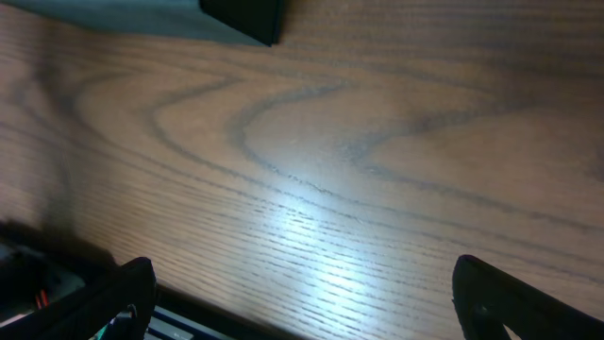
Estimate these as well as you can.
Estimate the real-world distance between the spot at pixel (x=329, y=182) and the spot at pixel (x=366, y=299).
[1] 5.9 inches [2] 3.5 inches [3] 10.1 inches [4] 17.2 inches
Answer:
[2] 3.5 inches
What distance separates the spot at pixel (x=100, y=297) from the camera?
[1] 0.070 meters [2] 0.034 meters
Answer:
[1] 0.070 meters
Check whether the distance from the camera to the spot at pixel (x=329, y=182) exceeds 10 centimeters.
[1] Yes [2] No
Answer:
[1] Yes
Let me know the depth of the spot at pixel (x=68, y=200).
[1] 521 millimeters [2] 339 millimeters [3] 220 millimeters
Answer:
[2] 339 millimeters
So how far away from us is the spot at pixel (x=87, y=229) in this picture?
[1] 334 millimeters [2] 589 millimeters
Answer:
[1] 334 millimeters
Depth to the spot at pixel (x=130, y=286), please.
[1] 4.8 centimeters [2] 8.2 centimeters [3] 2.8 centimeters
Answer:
[2] 8.2 centimeters
